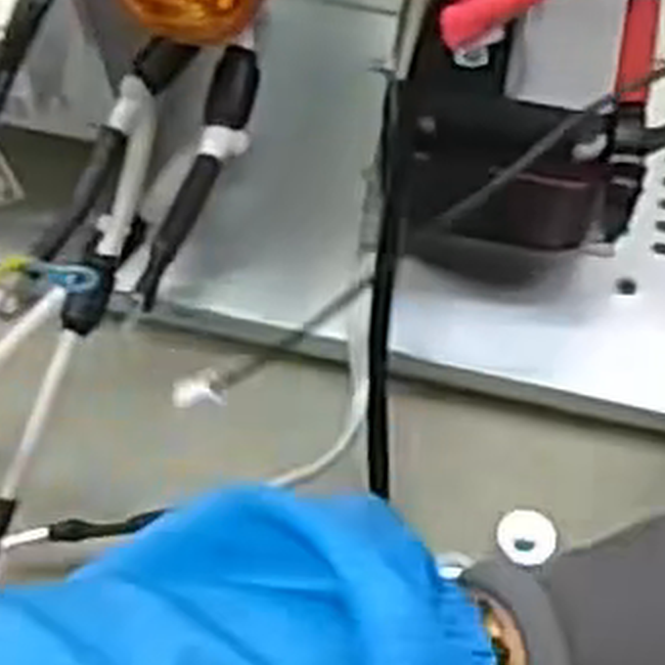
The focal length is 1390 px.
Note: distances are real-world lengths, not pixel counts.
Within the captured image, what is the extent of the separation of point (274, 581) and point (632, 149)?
191 millimetres

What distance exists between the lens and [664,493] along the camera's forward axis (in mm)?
521

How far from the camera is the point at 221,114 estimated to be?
0.439m

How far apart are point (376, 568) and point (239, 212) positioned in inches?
13.38

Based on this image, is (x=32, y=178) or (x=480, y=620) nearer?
(x=480, y=620)

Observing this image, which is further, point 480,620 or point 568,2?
point 568,2

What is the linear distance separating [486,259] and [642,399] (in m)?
0.086

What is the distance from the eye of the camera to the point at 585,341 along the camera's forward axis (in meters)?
0.569

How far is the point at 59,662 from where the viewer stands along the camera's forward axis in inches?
14.13

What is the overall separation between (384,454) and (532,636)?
0.106 meters

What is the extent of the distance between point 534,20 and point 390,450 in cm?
16.6

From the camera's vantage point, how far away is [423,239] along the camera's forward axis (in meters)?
0.556

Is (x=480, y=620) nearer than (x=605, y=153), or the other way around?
(x=480, y=620)

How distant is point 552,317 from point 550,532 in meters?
0.094

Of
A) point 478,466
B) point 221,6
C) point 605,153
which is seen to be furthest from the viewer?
point 478,466

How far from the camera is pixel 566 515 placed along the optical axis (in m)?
0.520

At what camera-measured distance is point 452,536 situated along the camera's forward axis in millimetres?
518

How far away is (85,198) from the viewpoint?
447 millimetres

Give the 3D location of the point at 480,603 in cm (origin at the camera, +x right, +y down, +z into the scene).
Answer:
(4.4, 8.1, 42.0)

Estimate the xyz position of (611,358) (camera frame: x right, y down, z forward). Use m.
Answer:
(0.113, 0.011, 0.570)

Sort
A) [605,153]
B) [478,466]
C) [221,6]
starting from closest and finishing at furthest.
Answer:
[221,6] → [605,153] → [478,466]

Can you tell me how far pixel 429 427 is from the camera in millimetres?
530

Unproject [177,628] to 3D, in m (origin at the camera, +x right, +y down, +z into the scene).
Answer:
(-0.042, 0.080, 0.378)
